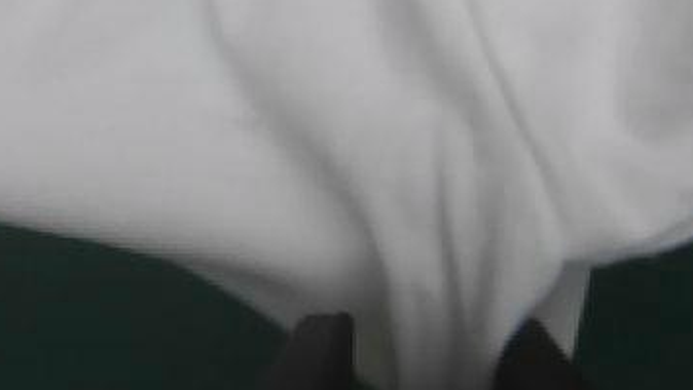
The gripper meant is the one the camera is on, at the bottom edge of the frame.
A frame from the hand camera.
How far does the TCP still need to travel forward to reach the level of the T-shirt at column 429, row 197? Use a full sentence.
The axial distance from the jaws to the T-shirt at column 429, row 197 is 0.4 inches.
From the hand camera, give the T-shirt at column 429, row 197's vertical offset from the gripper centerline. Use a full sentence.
Viewed through the wrist-mounted camera, the T-shirt at column 429, row 197 is displaced vertically from the gripper's boresight by 0.9 inches up.
